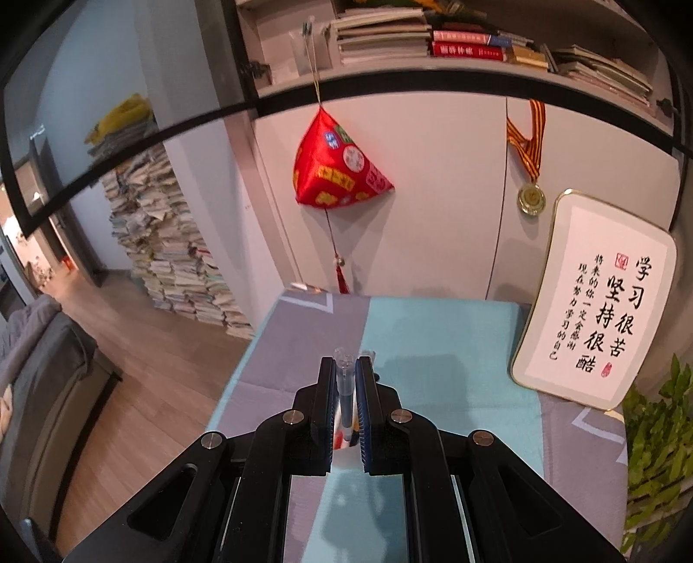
(1) I'd like to know which is nearer the camera: the point at (x=221, y=299) or the point at (x=321, y=325).
Solution: The point at (x=321, y=325)
(2) Pick the nearer of the point at (x=197, y=147) and the point at (x=136, y=243).
Solution: The point at (x=197, y=147)
(3) Would you say the point at (x=134, y=164) or the point at (x=247, y=192) is farther from the camera?
Solution: The point at (x=134, y=164)
(4) Can you tell how far the point at (x=365, y=245) is from the camera, in cm?
Solution: Approx. 64 cm
